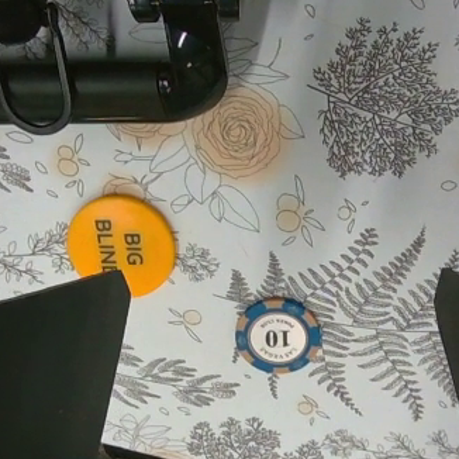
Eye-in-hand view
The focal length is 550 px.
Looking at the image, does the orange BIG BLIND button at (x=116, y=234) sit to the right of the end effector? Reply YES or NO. NO.
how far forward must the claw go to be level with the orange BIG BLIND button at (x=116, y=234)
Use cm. 6.9 cm.
